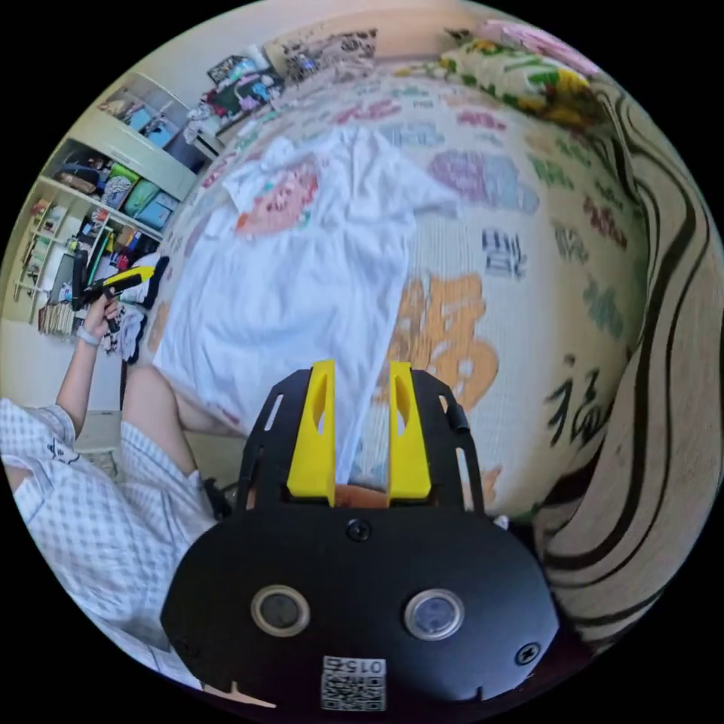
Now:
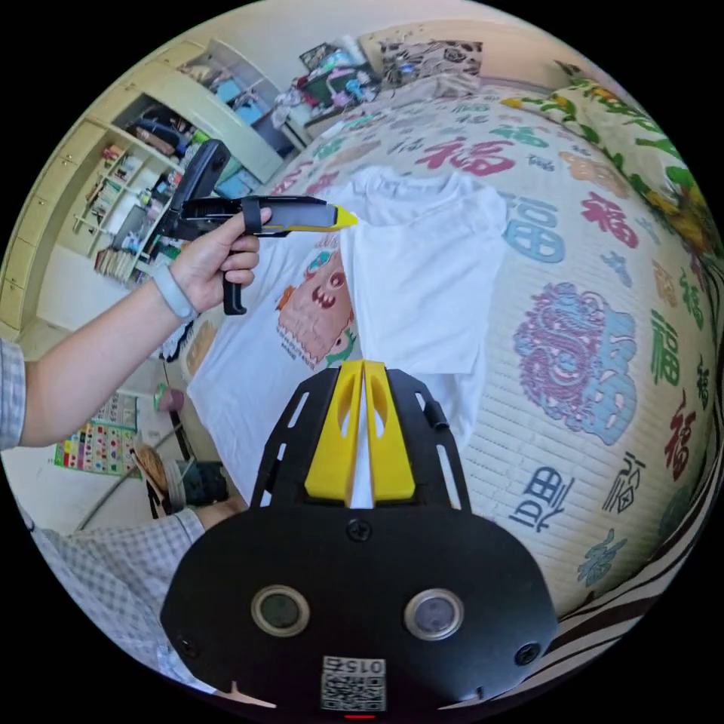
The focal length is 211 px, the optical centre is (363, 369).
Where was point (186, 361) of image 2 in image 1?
[148, 347]
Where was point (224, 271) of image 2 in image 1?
moved
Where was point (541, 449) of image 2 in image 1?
[477, 208]
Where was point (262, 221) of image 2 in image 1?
moved
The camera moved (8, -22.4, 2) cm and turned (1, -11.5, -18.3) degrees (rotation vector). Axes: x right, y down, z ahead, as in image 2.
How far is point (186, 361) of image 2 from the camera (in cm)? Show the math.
Match in image 1: (148, 347)
Lens distortion: too large to triangulate
Depth ~ 53.8 cm
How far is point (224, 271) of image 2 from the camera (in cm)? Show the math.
Match in image 1: it moved, so can't triangulate
Depth ~ 18.4 cm
